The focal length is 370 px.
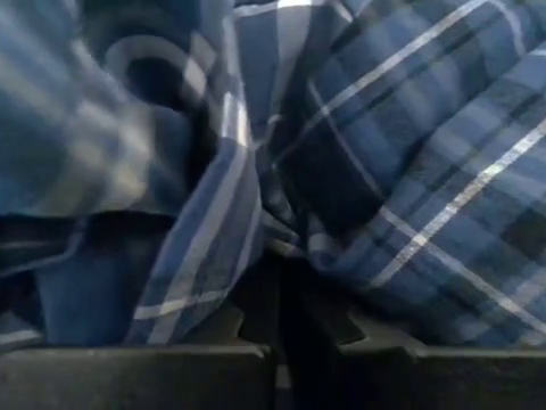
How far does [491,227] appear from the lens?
0.225 ft

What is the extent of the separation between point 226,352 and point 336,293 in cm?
4.7

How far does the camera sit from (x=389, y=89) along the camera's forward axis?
0.080 meters

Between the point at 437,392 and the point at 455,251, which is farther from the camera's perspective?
the point at 455,251

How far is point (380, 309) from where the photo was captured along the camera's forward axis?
76mm

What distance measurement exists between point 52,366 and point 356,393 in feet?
0.129

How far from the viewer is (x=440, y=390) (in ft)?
0.120

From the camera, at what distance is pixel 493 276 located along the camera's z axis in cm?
6.9

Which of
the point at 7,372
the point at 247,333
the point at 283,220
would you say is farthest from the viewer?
the point at 283,220

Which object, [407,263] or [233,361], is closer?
[233,361]

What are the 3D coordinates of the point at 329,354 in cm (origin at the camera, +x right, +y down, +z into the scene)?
(0.9, 2.5, 6.2)

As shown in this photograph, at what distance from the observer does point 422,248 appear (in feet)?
0.229

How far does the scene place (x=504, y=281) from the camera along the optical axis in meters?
0.069

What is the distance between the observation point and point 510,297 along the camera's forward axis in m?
0.068

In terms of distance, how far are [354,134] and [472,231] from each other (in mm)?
30

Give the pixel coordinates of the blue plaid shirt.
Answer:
[222,273]

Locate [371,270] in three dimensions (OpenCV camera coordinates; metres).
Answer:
(0.019, 0.013, 0.074)
